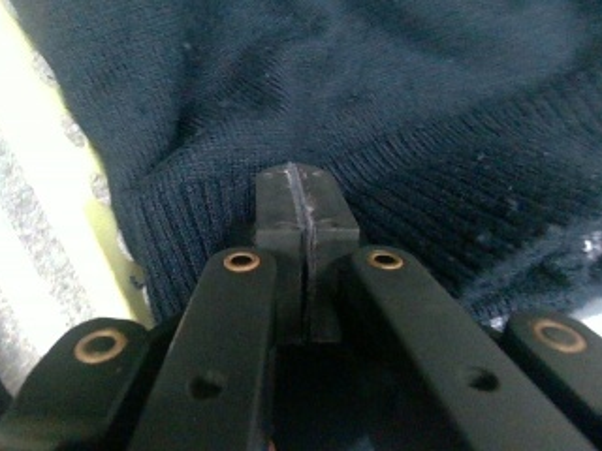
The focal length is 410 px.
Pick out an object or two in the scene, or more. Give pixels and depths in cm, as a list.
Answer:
- dark knit garment (396, 104): 14.8 cm

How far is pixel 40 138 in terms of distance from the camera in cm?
13.3

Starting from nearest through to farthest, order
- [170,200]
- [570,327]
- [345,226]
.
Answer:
1. [570,327]
2. [345,226]
3. [170,200]

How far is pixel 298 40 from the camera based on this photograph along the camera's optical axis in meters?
0.143

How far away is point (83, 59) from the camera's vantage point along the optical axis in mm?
132

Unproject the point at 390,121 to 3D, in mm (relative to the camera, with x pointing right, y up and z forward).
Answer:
(31, 37, 146)

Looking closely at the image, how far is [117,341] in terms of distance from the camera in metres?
0.062

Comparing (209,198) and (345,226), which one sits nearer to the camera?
(345,226)

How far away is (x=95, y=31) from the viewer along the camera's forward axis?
0.433 feet

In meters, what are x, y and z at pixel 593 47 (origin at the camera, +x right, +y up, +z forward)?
(0.105, 0.064, 0.155)

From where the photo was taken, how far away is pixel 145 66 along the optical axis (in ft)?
0.436

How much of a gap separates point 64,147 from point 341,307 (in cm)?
11.0

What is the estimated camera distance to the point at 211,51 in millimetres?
142

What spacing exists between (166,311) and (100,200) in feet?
0.155

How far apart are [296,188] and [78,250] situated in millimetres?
86

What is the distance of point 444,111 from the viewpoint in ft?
0.487

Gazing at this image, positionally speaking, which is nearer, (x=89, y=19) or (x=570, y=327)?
(x=570, y=327)

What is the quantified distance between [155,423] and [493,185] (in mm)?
110
